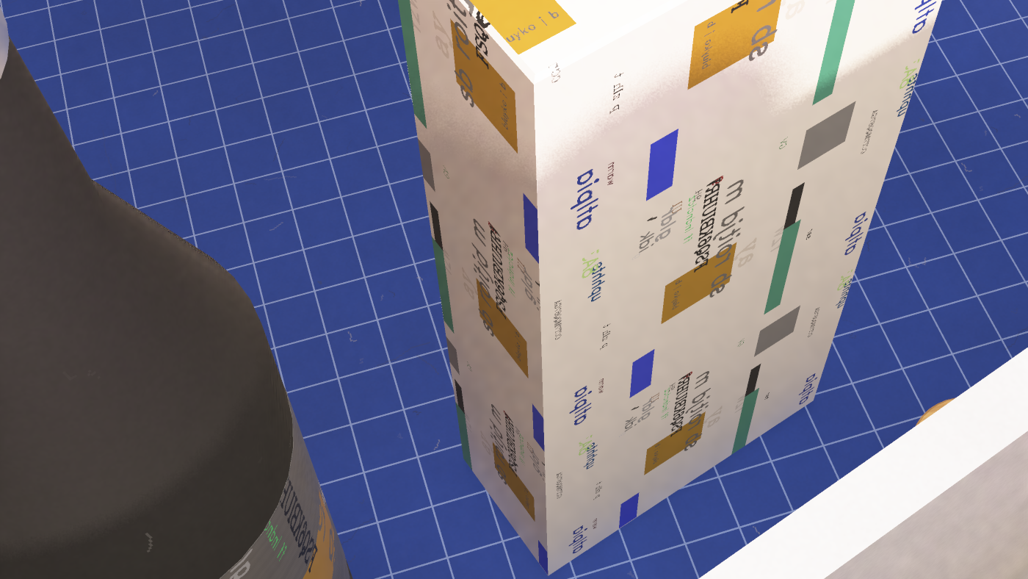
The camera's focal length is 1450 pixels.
ok so pixel (28,554) and pixel (820,164), which one is further away from the camera in this shot
(1) pixel (28,554) (2) pixel (820,164)
2
Any idea how far pixel (28,554) is from pixel (258,371)?
(1) 9 cm (2) 4 cm (3) 6 cm (4) 13 cm
2
Could you tell me how far apart pixel (820,164) and pixel (562,383) really are?
(1) 9 cm (2) 15 cm (3) 6 cm
3
